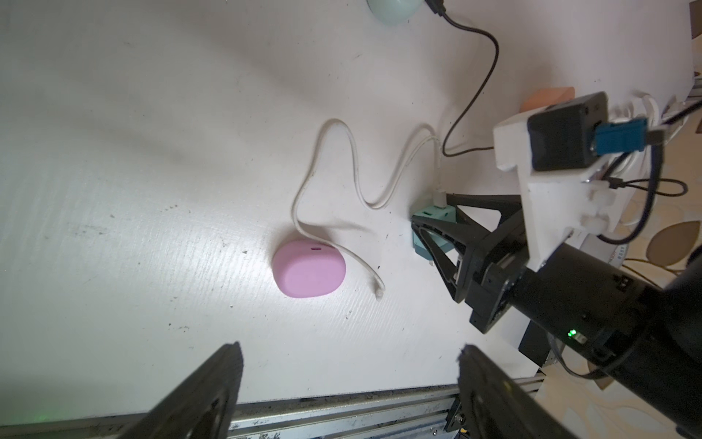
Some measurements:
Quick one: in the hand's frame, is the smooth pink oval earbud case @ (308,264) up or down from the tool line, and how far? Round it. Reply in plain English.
Shift 3 cm down.
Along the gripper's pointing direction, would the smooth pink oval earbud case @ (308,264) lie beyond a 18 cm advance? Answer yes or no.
No
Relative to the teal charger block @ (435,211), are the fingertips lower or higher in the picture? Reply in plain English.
In the picture, the fingertips appear lower than the teal charger block @ (435,211).
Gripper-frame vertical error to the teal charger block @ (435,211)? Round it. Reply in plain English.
Shift 2 cm down.
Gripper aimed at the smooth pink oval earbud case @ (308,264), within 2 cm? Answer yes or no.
No
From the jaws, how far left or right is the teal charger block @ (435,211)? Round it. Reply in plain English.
9 cm to the right or so.
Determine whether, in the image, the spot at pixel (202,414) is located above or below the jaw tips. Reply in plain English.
The spot at pixel (202,414) appears below the jaw tips in the image.
